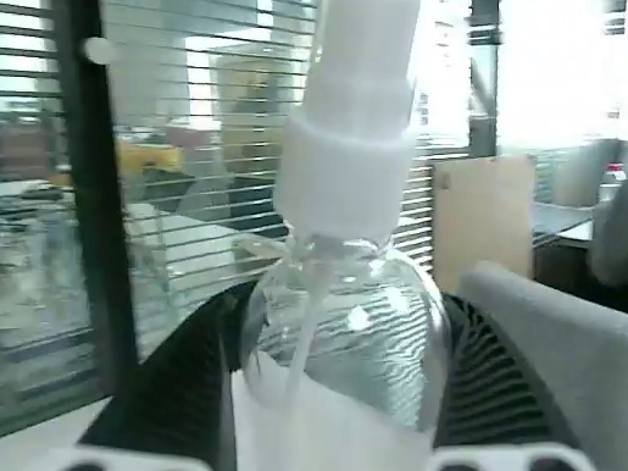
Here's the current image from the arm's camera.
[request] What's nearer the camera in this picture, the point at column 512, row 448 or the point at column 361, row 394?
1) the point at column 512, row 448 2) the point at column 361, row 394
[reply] 1
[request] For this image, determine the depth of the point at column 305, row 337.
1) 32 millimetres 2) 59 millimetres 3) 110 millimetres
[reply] 3
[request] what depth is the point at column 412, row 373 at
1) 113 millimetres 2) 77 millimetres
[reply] 1
